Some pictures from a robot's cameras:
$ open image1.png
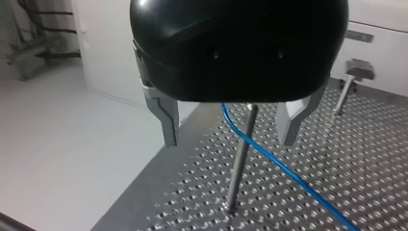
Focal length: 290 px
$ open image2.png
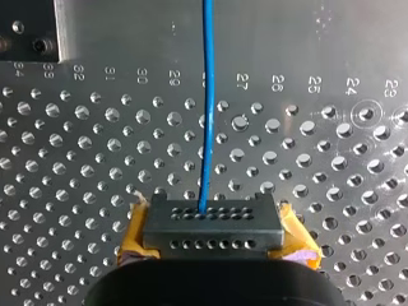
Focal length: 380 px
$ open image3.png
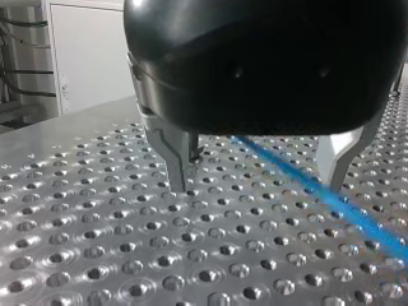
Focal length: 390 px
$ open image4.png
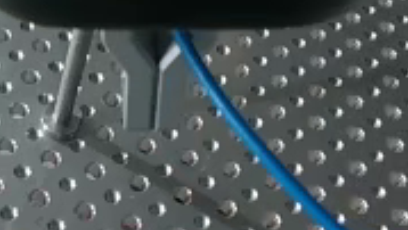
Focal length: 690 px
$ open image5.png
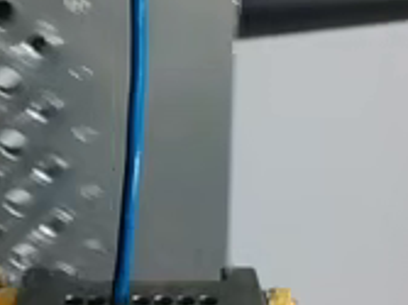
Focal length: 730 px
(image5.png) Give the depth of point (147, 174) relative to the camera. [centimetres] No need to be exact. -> 24 cm
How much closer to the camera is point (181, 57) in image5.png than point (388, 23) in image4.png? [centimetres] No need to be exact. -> 18 cm
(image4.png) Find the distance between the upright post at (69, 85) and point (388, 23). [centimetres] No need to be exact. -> 21 cm
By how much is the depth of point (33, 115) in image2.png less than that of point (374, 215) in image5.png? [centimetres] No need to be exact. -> 8 cm
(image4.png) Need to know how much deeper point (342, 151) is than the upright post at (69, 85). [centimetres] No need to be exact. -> 7 cm
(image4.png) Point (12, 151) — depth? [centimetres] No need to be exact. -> 30 cm
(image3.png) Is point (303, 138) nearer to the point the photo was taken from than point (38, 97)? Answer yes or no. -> yes
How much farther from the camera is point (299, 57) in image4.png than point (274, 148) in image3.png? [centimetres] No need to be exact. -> 8 cm
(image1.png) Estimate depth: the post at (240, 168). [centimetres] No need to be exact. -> 33 cm
